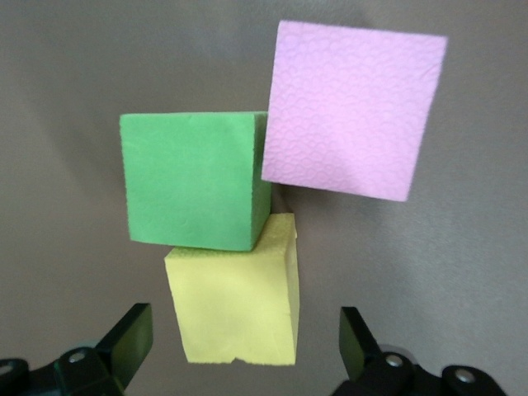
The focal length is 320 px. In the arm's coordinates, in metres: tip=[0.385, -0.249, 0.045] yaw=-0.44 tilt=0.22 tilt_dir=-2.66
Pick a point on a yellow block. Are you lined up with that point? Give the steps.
Yellow block: at (235, 301)
Spot straight below the gripper: (246, 322)
Gap right in the image ≈ -0.003 m
Gap up in the image ≈ 0.018 m
Image right, in the arm's axes = (cos(yaw), sin(yaw)) = (cos(-0.44), sin(-0.44)) = (0.905, -0.426)
Image up, in the arm's axes = (-sin(yaw), cos(yaw)) = (0.426, 0.905)
Move = gap right × image right + gap up × image up = -0.003 × (0.905, -0.426) + 0.018 × (0.426, 0.905) = (0.005, 0.018) m
Goal = tip + move = (0.385, -0.249) + (0.005, 0.018) = (0.390, -0.231) m
Distance to move = √(0.005² + 0.018²) = 0.019 m
Lined up (within 0.02 m)? 0.019 < 0.02, so yes
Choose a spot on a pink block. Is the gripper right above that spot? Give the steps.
Pink block: at (351, 111)
Spot straight below the gripper: (246, 322)
Gap right in the image ≈ 0.045 m
Gap up in the image ≈ 0.103 m
Image right, in the arm's axes = (cos(yaw), sin(yaw)) = (cos(-0.44), sin(-0.44)) = (0.905, -0.426)
Image up, in the arm's axes = (-sin(yaw), cos(yaw)) = (0.426, 0.905)
Move = gap right × image right + gap up × image up = 0.045 × (0.905, -0.426) + 0.103 × (0.426, 0.905) = (0.085, 0.074) m
Goal = tip + move = (0.385, -0.249) + (0.085, 0.074) = (0.470, -0.175) m
Distance to move = √(0.085² + 0.074²) = 0.113 m
Lined up (within 0.02 m)? 0.113 ≥ 0.02, so no
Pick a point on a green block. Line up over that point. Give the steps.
Green block: at (194, 181)
Spot straight below the gripper: (246, 322)
Gap right in the image ≈ -0.020 m
Gap up in the image ≈ 0.075 m
Image right, in the arm's axes = (cos(yaw), sin(yaw)) = (cos(-0.44), sin(-0.44)) = (0.905, -0.426)
Image up, in the arm's axes = (-sin(yaw), cos(yaw)) = (0.426, 0.905)
Move = gap right × image right + gap up × image up = -0.020 × (0.905, -0.426) + 0.075 × (0.426, 0.905) = (0.014, 0.076) m
Goal = tip + move = (0.385, -0.249) + (0.014, 0.076) = (0.399, -0.173) m
Distance to move = √(0.014² + 0.076²) = 0.077 m
Already lined up (within 0.02 m)? 0.077 ≥ 0.02, so no
